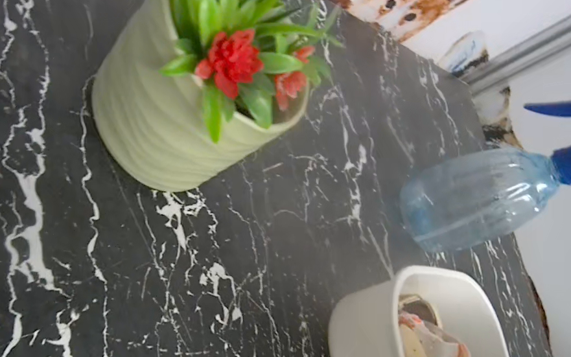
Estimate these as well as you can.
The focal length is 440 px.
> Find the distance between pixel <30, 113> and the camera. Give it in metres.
The camera is 0.231 m from pixel <30, 113>.
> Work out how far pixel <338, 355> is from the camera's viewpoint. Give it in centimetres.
Close to 33.7 cm.
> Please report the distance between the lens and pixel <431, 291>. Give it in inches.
About 15.9 in.
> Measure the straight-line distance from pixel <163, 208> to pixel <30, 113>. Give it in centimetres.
It's about 9.9 cm.
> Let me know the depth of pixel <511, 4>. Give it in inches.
The depth is 28.5 in.
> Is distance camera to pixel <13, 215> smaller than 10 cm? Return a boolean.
false
